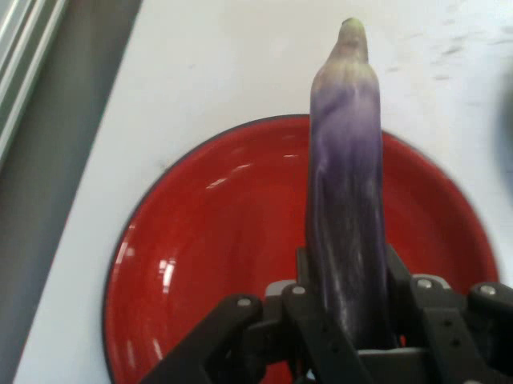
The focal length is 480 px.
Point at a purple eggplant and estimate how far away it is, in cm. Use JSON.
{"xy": [346, 244], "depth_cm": 15.9}
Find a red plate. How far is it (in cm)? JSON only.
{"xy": [214, 232], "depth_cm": 34.5}
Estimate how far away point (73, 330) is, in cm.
33.3
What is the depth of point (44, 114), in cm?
50.8
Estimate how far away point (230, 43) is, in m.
0.405
